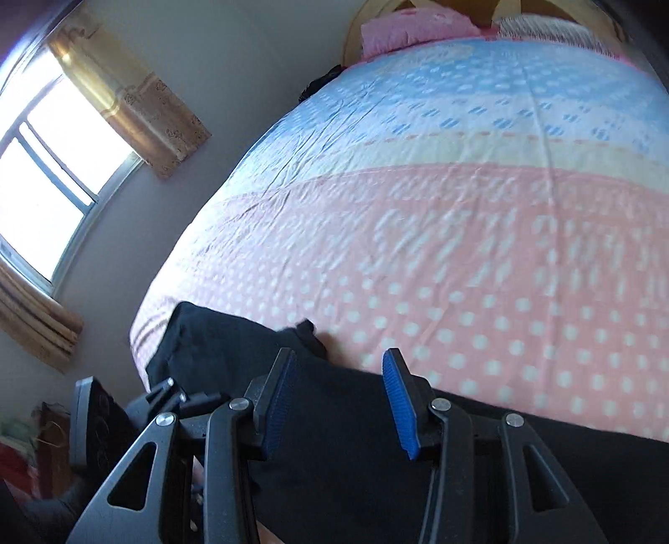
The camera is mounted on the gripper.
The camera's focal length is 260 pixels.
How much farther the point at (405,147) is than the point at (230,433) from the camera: 24.8 cm.
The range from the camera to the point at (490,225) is 19.1 cm.
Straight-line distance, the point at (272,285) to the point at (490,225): 23.7 cm.
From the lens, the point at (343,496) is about 13.1 cm away.
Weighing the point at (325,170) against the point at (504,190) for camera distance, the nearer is the point at (504,190).
